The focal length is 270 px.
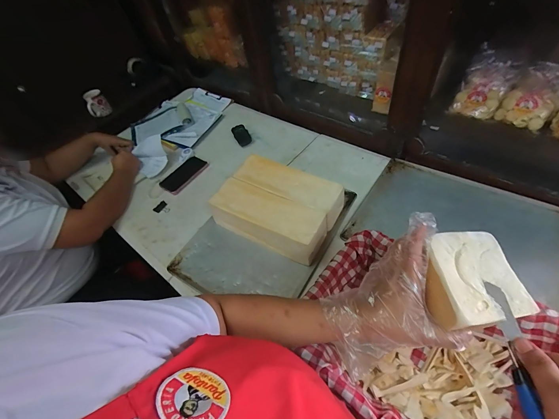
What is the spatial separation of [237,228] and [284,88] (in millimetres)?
672

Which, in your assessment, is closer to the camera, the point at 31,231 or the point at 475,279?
the point at 475,279

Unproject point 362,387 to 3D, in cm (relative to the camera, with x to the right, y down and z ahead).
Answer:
(14.3, 30.8, 46.2)

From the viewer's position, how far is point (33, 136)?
1.05 metres

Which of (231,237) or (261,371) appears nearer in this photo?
(261,371)

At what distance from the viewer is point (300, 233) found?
23.47 inches

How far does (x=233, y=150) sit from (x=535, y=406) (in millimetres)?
883

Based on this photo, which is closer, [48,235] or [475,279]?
[475,279]

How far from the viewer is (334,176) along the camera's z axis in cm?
81.0

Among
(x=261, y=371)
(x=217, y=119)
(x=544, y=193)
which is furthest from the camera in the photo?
(x=217, y=119)

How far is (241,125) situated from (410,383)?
2.907ft

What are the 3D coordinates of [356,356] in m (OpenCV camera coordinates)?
(0.094, 0.179, 0.323)

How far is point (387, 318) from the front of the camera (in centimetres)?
31.7

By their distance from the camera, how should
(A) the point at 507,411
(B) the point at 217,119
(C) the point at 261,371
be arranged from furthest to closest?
(B) the point at 217,119 > (A) the point at 507,411 > (C) the point at 261,371

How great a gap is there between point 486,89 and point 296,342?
821 mm

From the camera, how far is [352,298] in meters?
0.36

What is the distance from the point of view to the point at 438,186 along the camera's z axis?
0.73 meters

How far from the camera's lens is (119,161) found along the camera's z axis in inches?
34.14

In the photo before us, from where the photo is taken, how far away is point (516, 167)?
0.70m

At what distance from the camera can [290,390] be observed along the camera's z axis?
0.727 feet

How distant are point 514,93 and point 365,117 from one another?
0.39 meters

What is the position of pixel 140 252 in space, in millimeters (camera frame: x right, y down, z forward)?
(-362, 113, 696)

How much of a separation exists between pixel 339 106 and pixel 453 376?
847 mm
